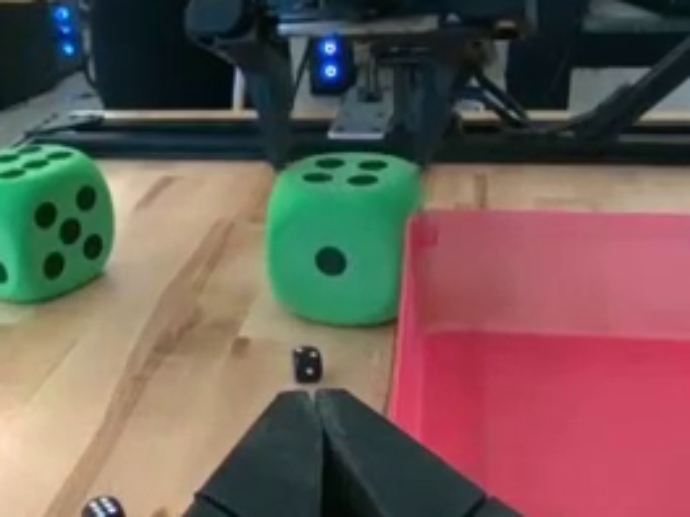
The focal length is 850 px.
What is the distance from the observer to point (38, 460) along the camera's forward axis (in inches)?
14.34

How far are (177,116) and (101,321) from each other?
0.418 m

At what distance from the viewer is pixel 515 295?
1.531 ft

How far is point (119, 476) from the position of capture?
0.356m

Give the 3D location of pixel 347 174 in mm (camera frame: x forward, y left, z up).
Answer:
(476, 0, 46)

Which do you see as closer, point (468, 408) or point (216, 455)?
point (216, 455)

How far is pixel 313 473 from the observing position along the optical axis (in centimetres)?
8.0

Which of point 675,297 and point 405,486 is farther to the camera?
point 675,297

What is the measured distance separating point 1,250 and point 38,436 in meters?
0.152

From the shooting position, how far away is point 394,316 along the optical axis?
0.487m

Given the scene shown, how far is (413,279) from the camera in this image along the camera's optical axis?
452mm

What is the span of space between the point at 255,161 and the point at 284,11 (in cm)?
30.1

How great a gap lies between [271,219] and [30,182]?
0.146 metres

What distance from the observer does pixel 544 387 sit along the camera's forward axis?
0.424 metres

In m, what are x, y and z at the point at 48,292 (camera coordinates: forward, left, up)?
(0.507, 0.184, -0.021)

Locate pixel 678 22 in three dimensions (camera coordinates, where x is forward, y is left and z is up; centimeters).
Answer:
(102.2, -37.4, 26.8)

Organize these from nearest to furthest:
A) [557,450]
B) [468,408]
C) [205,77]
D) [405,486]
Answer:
[405,486]
[557,450]
[468,408]
[205,77]

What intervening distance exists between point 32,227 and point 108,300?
0.065 m

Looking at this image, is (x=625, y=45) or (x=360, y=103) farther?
(x=625, y=45)

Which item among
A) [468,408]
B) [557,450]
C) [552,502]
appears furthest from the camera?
[468,408]

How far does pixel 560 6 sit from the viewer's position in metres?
1.021

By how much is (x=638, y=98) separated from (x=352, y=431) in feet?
2.289

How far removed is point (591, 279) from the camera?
0.459 meters
